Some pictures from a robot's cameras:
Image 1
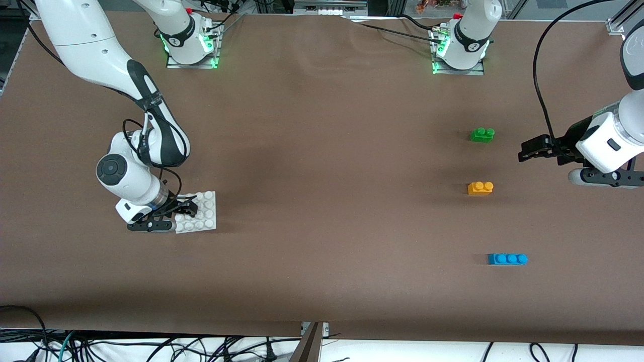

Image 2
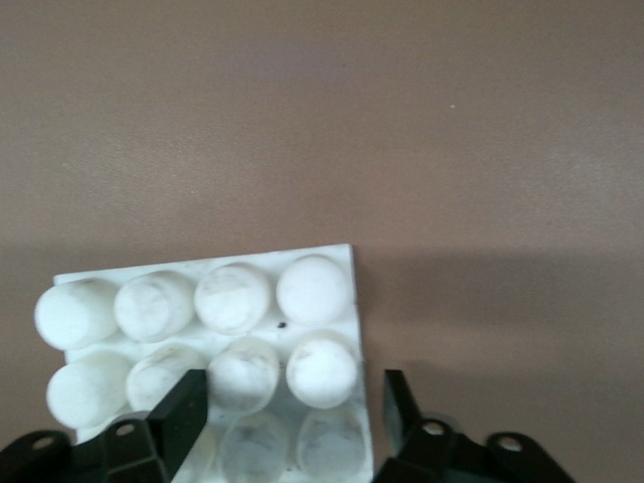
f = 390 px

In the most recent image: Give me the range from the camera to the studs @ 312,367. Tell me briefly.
Somewhere near 15.4 cm.
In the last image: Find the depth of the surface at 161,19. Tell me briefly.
16.5 cm from the camera.
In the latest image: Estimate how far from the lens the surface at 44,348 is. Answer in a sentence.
The depth is 17.5 cm.
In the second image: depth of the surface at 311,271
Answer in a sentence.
The surface at 311,271 sits about 15.2 cm away.
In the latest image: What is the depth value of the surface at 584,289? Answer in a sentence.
The depth is 16.4 cm.
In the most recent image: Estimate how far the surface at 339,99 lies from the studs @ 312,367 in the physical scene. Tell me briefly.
Somewhere around 11.1 cm.
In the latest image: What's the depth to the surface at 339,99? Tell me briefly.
Somewhere near 16.4 cm.
